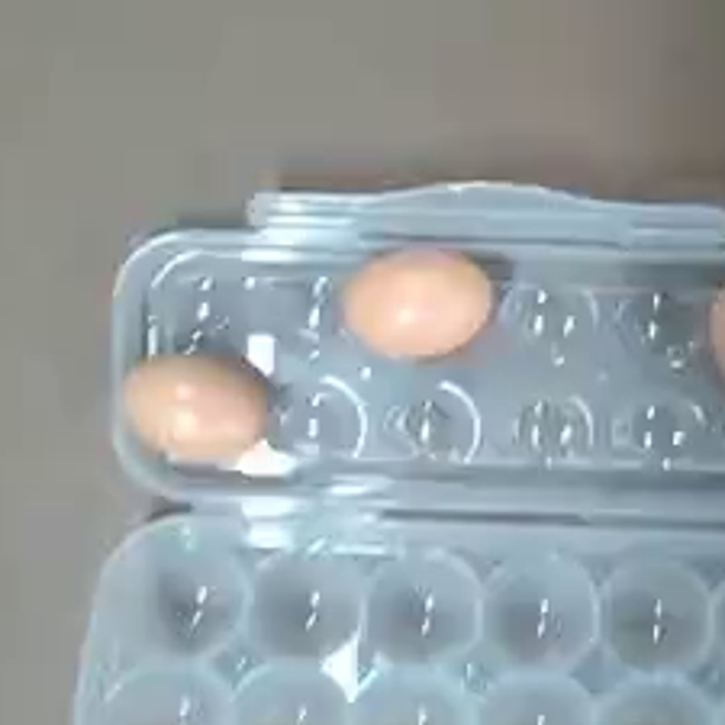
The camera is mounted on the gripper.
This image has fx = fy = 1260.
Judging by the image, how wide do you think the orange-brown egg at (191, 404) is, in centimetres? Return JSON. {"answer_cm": 5.4}
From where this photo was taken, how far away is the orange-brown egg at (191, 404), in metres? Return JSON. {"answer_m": 0.484}
